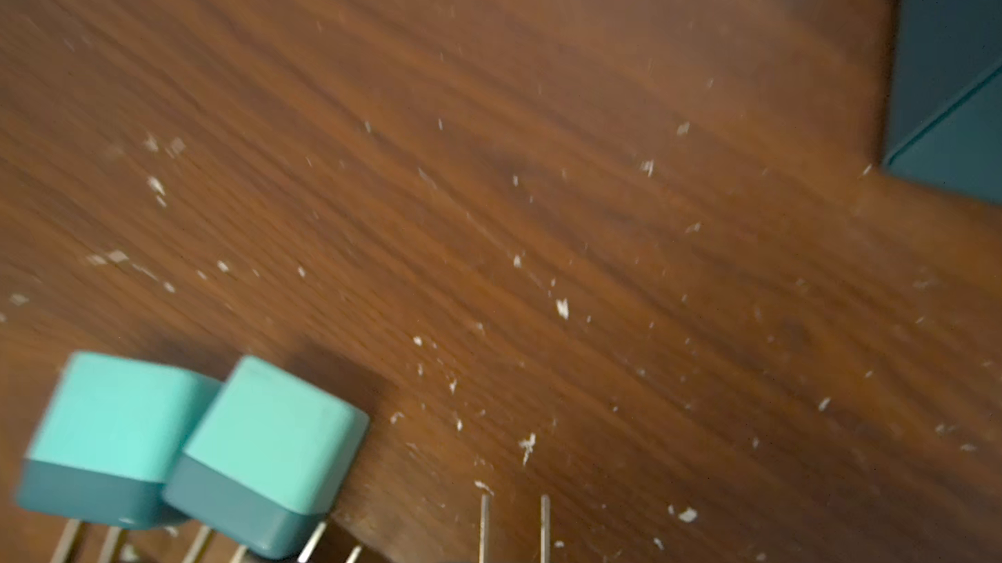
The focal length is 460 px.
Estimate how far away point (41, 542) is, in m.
0.156
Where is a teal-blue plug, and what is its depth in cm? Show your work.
Position in the image: (123, 411)
Edge pixels: (29, 446), (166, 481)
Size in pixels = √((166 − 29)² + (481 − 446)²) = 141 px
Actual size ≈ 4.1 cm
Depth = focal length × actual size ÷ size in pixels = 460 × 4.1 ÷ 141 = 13.4 cm
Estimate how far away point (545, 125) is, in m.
0.197
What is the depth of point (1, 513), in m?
0.157
